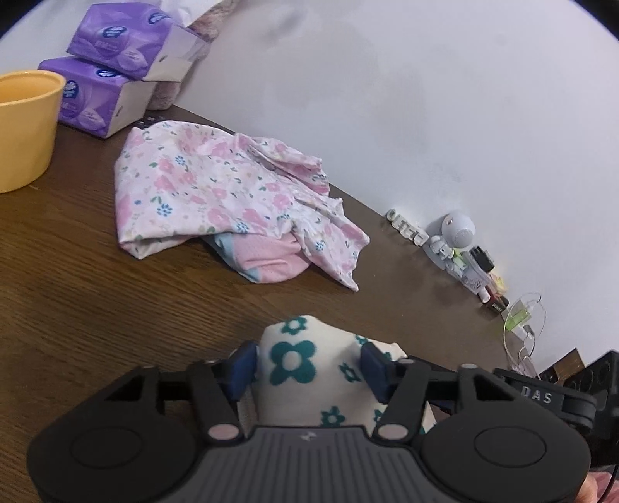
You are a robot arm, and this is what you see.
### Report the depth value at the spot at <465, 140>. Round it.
Somewhere near 49 cm.

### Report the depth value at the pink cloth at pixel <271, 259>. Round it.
Somewhere near 23 cm.

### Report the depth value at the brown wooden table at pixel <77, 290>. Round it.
Somewhere near 13 cm.

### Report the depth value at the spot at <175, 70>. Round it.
Somewhere near 24 cm.

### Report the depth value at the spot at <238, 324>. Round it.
Somewhere near 20 cm.

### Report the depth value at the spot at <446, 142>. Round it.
Somewhere near 50 cm.

